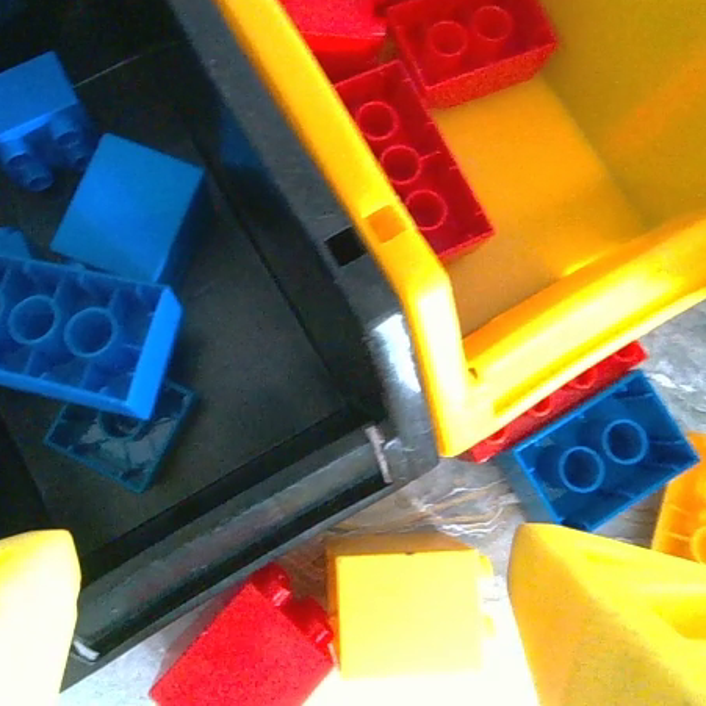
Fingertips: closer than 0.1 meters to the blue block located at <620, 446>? no
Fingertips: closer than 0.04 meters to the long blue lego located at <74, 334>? no
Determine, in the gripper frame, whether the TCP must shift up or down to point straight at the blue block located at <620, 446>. down
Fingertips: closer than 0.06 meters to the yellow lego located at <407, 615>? no
